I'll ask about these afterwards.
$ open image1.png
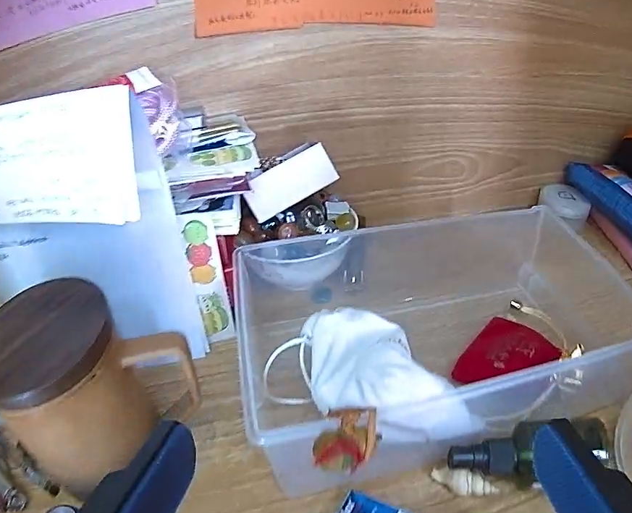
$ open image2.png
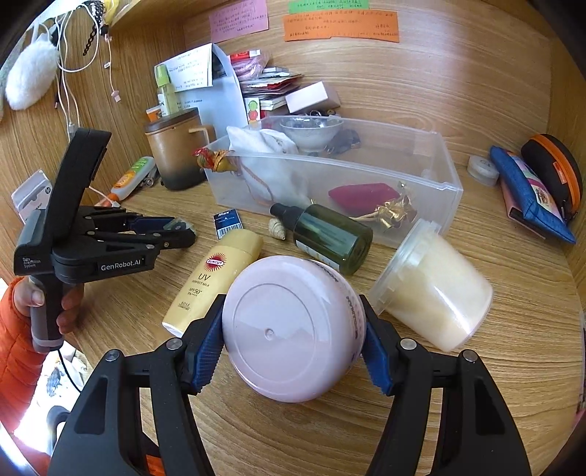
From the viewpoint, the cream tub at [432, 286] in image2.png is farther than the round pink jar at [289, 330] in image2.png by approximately twenty-one millimetres.
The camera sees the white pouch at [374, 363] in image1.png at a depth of one hundred ninety-nine millimetres.
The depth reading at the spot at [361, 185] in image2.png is one hundred sixty-three millimetres.
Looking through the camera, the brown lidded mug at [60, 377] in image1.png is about one hundred sixty-eight millimetres away.
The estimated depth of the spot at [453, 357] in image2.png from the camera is sixty-two millimetres.
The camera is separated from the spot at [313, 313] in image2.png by seventy-three millimetres.
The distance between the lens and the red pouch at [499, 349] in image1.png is two hundred ninety millimetres.
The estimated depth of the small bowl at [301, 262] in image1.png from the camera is three hundred thirty-seven millimetres.
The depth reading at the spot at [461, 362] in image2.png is fifty-five millimetres.
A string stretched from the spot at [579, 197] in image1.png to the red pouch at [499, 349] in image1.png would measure two hundred eighty-one millimetres.
